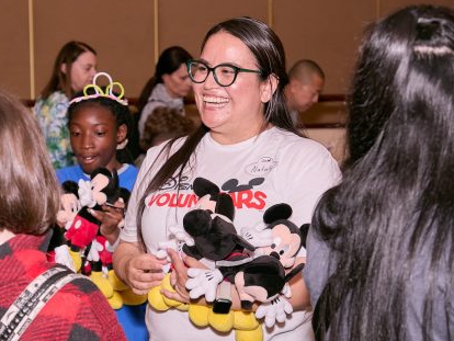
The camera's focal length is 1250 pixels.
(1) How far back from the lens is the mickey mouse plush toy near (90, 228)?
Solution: 2.51 m
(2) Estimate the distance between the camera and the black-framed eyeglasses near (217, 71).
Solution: 2.24 m
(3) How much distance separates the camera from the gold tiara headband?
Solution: 2.81 m
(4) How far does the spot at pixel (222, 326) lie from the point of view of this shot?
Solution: 2.13 m
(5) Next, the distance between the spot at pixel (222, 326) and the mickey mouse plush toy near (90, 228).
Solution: 0.48 m
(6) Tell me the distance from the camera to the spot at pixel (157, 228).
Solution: 2.25 m
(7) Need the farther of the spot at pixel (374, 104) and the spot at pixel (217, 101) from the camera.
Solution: the spot at pixel (217, 101)
